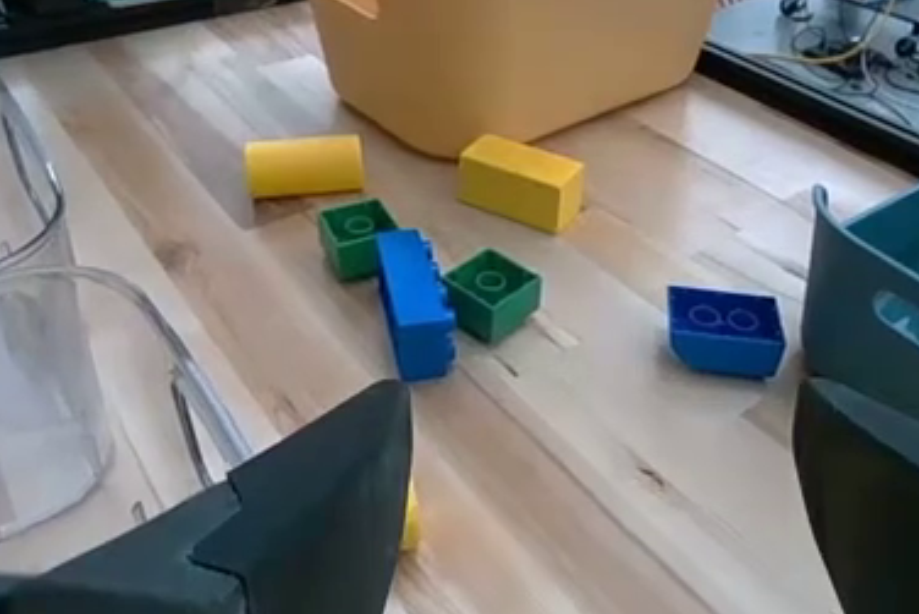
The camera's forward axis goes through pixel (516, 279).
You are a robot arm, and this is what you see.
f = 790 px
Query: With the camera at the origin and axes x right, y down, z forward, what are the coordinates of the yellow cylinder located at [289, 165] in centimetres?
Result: (-12.3, -6.0, 41.1)
